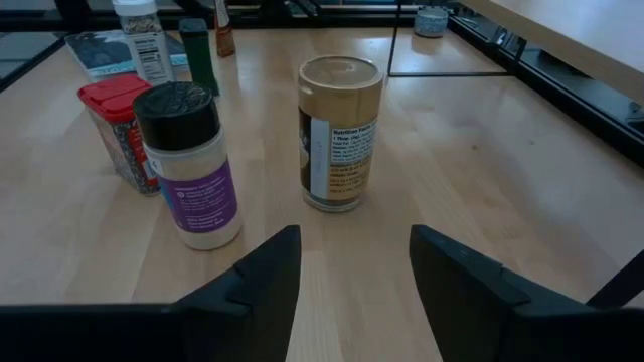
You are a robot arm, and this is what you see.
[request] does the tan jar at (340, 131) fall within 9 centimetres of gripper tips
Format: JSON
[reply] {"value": false}
